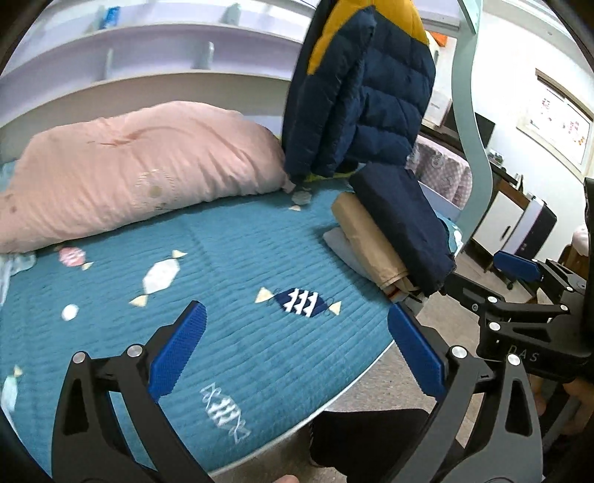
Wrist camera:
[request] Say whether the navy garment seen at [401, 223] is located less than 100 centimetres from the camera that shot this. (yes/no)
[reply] Yes.
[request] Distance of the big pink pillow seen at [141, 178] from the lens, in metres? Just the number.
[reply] 0.505
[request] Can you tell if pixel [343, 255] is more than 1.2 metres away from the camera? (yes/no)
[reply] No.
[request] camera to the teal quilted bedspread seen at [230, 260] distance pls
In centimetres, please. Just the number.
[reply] 54.2
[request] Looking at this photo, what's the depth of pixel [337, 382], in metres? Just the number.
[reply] 0.342
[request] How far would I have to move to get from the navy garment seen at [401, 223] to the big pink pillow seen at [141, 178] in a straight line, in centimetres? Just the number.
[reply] 67.4
